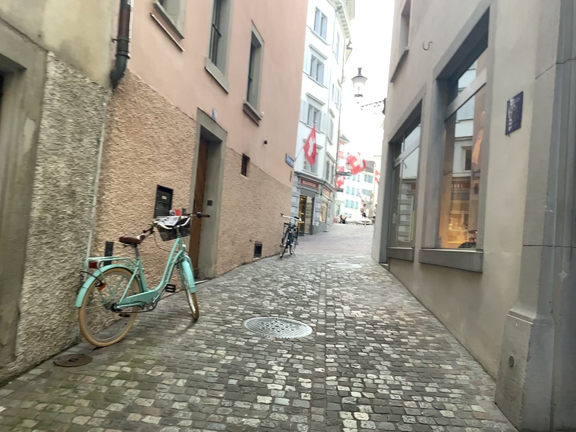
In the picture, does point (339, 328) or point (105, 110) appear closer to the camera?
point (105, 110)

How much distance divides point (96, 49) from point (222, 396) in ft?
9.38

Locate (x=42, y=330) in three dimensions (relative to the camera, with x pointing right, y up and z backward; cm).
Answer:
(-173, -82, -344)

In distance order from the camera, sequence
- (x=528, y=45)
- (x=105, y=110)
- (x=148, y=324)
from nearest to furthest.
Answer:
(x=528, y=45)
(x=105, y=110)
(x=148, y=324)

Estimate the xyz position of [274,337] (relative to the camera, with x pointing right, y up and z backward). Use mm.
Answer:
(-83, -1122, -4434)

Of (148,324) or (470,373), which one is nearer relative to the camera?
(470,373)

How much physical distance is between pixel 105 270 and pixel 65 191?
0.72m

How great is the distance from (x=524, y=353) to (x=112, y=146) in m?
3.57

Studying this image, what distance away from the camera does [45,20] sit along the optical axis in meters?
3.19

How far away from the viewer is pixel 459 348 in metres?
4.29

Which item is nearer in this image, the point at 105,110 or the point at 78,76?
the point at 78,76

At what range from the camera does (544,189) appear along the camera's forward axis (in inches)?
119

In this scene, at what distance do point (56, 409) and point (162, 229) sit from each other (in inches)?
87.2

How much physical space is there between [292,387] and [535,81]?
2.71m

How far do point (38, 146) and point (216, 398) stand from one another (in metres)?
2.03

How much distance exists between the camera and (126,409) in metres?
2.81

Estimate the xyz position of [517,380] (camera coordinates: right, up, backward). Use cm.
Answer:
(145, -102, -297)

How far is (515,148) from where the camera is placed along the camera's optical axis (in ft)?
11.7

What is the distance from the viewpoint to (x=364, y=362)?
3.89 metres

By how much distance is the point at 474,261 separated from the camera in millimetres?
4383

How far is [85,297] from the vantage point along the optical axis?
3992mm

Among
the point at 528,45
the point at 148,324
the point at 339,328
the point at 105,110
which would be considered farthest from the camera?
the point at 339,328

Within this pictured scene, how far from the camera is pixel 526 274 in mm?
3141
